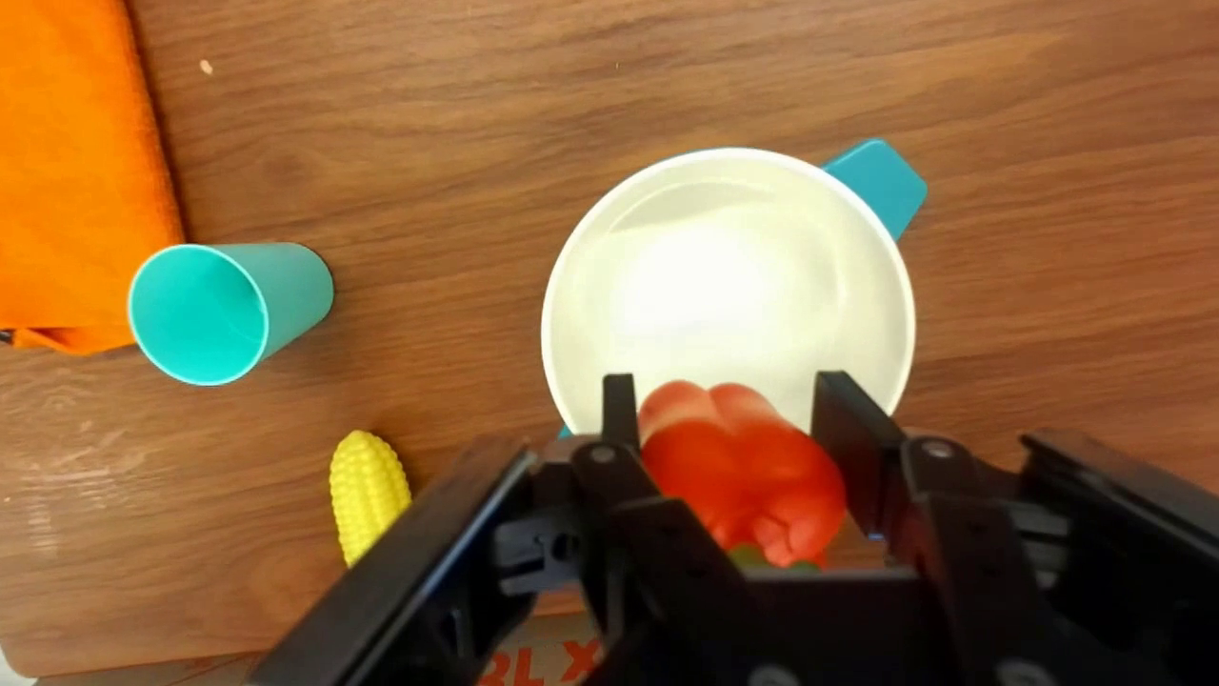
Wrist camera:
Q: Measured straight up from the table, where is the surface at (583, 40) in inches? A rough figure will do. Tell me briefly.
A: It's 0 inches up.
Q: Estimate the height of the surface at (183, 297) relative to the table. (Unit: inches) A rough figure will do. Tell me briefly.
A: Its height is 2 inches.
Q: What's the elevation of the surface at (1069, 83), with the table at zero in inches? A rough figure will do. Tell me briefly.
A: Its height is 0 inches.
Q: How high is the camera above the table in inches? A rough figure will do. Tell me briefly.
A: It's 11 inches up.
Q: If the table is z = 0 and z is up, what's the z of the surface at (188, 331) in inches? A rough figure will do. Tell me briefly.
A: It's 2 inches up.
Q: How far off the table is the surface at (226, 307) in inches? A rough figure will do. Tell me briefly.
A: Its height is 1 inch.
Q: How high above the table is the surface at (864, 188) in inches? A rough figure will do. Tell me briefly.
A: It's 2 inches up.
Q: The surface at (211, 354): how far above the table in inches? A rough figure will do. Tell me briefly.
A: Its height is 2 inches.
